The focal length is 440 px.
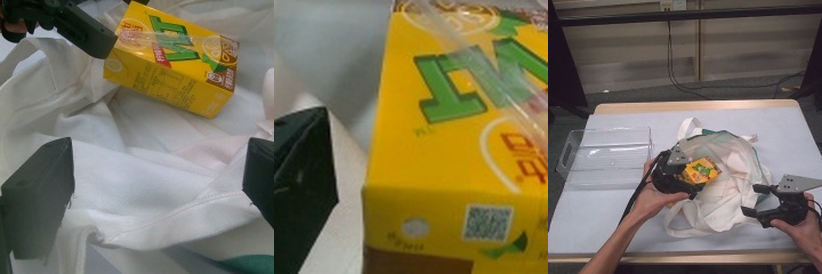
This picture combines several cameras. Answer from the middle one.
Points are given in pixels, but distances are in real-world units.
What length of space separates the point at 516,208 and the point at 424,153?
27mm

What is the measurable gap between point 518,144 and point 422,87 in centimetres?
2.8

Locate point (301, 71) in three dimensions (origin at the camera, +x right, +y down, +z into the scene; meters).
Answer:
(-0.052, -0.032, 0.218)

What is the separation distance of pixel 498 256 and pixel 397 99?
0.147 feet

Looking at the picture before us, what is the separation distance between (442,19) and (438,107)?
0.207 feet

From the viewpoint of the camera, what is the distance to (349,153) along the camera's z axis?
164 mm

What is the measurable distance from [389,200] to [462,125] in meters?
0.023

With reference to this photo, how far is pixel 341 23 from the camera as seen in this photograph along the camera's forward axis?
0.230 m

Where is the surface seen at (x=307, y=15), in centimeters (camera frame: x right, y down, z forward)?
(-5.3, -6.4, 23.3)

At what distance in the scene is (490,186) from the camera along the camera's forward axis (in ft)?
0.318

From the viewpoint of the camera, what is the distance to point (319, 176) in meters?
0.095

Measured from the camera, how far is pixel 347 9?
0.231 m

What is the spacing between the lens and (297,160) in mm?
85

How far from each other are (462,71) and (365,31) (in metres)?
0.125

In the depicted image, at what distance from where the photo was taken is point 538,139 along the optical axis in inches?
3.51

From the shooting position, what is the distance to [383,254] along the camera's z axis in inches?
4.20

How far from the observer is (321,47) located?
22.4cm

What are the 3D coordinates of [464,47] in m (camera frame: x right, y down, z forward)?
(0.016, -0.027, 0.128)
